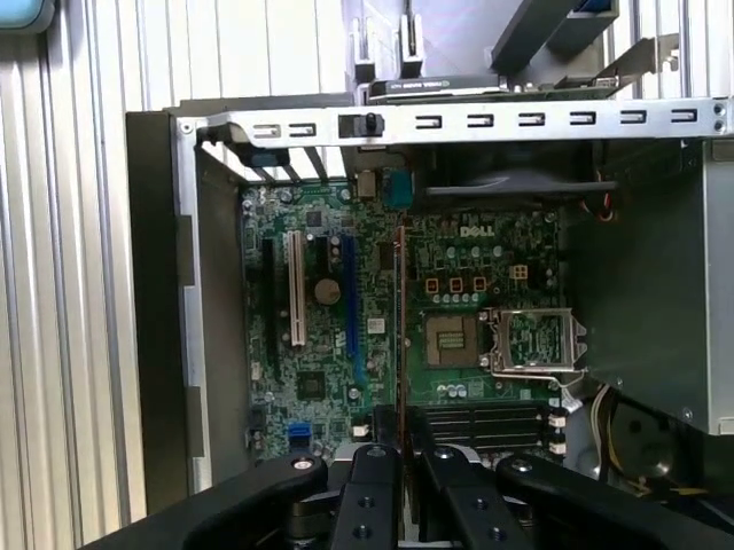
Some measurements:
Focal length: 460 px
Looking through the camera, the surface at column 119, row 20 is about 35.5 centimetres away.
Out of the surface at column 125, row 400 and the surface at column 598, row 119, the one further from the camera is the surface at column 125, row 400.
The camera is separated from the surface at column 192, row 346 by 20.1 centimetres.
